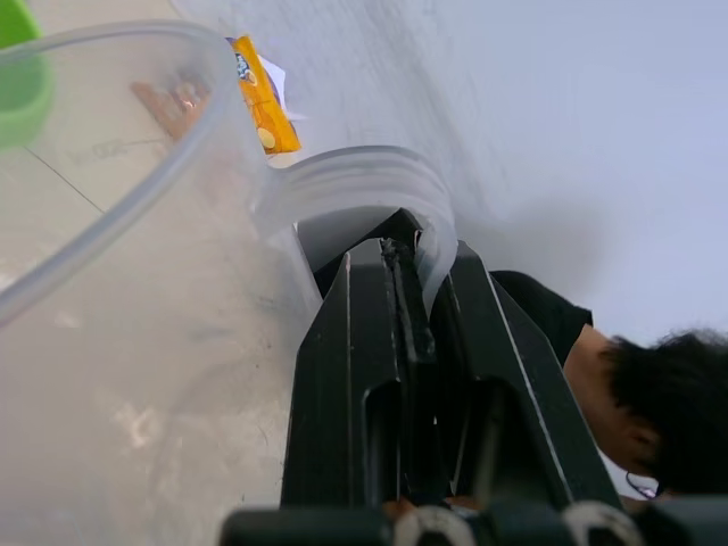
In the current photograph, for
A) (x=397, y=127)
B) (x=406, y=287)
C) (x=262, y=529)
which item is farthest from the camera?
(x=397, y=127)

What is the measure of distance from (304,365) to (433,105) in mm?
760

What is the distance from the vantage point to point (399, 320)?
6.5 cm

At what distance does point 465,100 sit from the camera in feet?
2.45

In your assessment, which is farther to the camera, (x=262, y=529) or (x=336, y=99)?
(x=336, y=99)

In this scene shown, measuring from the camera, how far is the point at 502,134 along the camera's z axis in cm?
78.4

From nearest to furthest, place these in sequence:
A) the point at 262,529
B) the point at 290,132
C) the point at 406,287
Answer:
the point at 262,529 → the point at 406,287 → the point at 290,132

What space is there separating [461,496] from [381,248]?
1.60 inches

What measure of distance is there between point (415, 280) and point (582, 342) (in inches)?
28.93

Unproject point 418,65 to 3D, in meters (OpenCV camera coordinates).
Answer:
(0.087, -0.328, 0.710)

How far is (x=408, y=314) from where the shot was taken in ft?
0.22

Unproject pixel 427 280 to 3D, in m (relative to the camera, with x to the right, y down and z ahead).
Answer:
(0.010, 0.002, 0.071)

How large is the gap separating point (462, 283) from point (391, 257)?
13 millimetres

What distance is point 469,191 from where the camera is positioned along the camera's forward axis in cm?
84.9

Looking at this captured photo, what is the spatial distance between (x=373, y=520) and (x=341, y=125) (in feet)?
2.50

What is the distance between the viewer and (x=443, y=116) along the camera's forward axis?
76.5 centimetres

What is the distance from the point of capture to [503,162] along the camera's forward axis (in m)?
0.81

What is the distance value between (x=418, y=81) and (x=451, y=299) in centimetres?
73.3

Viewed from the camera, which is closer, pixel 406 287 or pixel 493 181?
pixel 406 287

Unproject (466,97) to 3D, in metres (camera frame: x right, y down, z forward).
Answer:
(0.173, -0.289, 0.744)

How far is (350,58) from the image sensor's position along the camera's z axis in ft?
2.27

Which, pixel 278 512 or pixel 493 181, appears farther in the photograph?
pixel 493 181

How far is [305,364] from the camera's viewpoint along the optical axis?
0.06m
